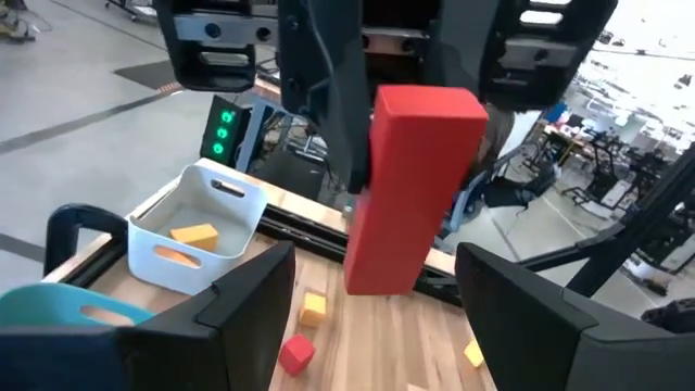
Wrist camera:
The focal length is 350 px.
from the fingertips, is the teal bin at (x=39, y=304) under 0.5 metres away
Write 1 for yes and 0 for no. 1
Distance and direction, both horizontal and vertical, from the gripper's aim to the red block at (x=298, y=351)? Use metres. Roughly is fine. The offset is 0.07 metres left and 0.25 metres down.
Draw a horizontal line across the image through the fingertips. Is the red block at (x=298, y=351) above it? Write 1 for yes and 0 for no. 0.
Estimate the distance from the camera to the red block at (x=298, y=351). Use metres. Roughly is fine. 0.40 metres or so.
